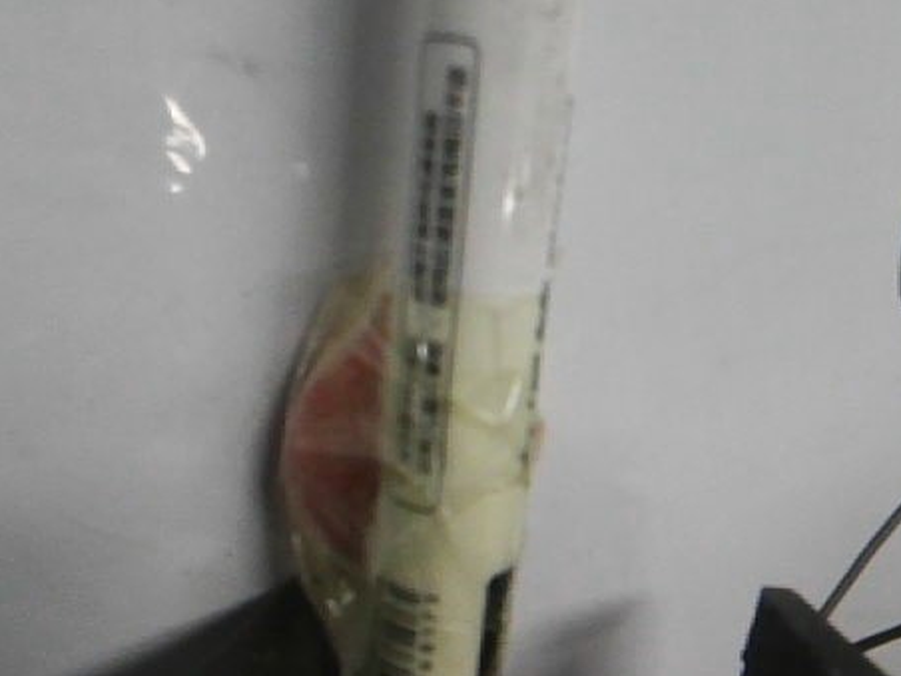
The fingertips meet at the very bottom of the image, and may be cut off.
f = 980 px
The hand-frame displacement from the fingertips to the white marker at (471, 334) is 0.6 centimetres to the left, 4.5 centimetres up and 1.7 centimetres back.
